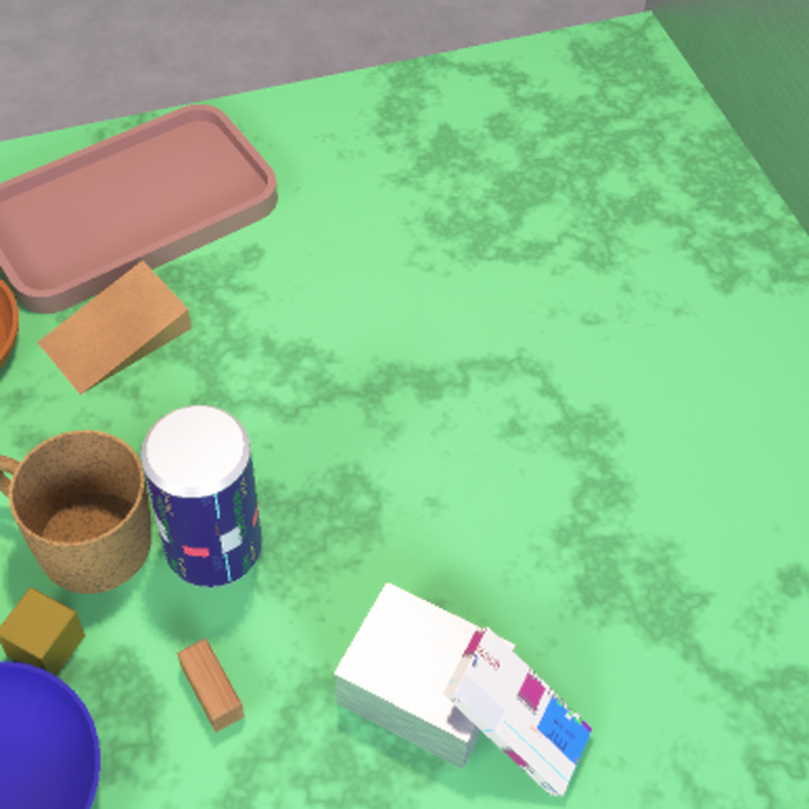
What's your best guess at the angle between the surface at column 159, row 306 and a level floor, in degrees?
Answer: 13
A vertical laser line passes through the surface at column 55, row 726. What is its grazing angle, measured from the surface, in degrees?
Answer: 51
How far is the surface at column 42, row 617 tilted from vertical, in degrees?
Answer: 90
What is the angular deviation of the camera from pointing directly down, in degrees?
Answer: 35
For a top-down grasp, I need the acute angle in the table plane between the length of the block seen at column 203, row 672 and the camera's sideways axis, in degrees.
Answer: 58
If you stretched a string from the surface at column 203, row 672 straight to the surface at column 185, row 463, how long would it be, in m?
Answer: 0.133
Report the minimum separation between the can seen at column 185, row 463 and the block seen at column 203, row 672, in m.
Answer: 0.043
